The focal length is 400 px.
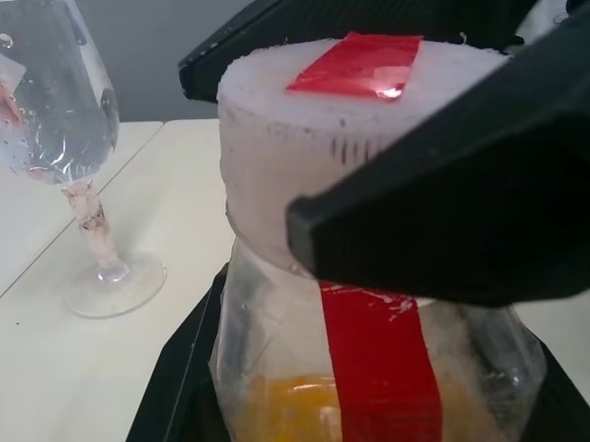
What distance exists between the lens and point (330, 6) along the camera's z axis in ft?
0.214

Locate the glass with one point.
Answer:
[48, 117]

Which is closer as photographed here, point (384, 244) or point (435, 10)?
point (384, 244)

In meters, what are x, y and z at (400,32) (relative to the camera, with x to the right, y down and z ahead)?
(0.018, -0.033, 0.070)

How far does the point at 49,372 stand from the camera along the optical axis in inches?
9.37

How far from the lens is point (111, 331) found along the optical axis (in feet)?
0.862

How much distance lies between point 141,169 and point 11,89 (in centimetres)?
27.3

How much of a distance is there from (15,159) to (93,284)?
0.113m

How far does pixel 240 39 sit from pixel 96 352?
9.51 inches

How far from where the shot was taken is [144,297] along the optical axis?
0.933ft

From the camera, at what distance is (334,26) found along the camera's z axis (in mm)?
67

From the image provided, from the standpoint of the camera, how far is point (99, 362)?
0.795 feet

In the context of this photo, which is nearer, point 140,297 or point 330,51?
point 330,51

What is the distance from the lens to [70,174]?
0.237 m

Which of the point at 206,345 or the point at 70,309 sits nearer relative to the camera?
the point at 206,345

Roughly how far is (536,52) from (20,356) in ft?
0.997

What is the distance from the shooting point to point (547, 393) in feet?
0.193

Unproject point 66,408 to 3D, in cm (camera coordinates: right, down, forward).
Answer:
(-12.5, 10.3, 21.7)
